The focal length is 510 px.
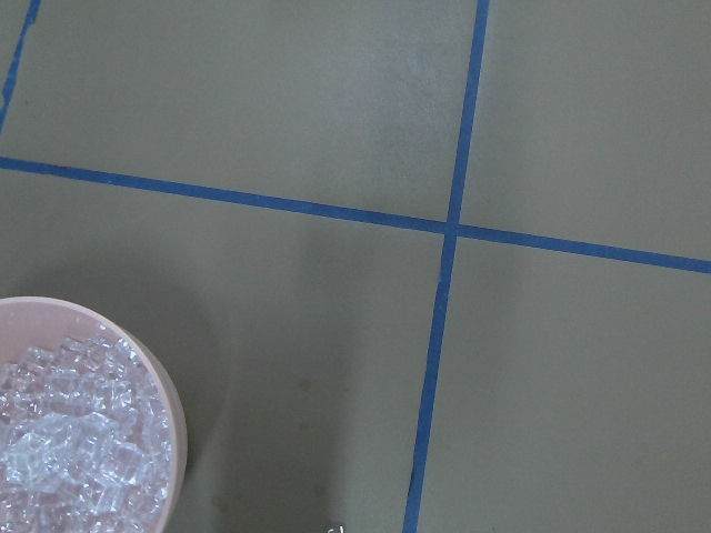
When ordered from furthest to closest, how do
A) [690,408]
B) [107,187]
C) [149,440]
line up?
[107,187] → [690,408] → [149,440]

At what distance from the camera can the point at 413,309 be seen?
1.342 feet

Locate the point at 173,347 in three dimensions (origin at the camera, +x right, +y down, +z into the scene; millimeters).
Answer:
(-146, 66, 409)

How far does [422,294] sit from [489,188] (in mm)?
105

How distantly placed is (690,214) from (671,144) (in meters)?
0.06

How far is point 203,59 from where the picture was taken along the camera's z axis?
0.45m

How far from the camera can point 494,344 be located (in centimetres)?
40.2

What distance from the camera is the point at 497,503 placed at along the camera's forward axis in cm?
38.2

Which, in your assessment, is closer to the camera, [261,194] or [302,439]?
[302,439]

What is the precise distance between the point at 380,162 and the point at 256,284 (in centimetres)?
14.5

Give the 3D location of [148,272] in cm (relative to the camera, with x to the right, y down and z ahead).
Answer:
(-17.1, 0.6, 42.0)

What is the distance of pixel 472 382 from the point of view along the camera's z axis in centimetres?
39.8

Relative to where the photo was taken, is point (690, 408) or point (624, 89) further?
point (624, 89)

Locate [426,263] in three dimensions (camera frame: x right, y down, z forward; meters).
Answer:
(0.056, -0.001, 0.415)

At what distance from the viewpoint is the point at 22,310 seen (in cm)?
33.3

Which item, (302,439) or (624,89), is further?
(624,89)

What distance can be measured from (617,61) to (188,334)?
0.43m

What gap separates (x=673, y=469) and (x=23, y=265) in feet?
1.76

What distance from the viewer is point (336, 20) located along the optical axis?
0.46 m

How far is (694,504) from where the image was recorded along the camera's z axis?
1.239 ft

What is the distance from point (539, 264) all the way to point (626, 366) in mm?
101

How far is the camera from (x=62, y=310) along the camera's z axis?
33.2 centimetres

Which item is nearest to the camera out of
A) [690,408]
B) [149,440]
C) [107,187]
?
[149,440]
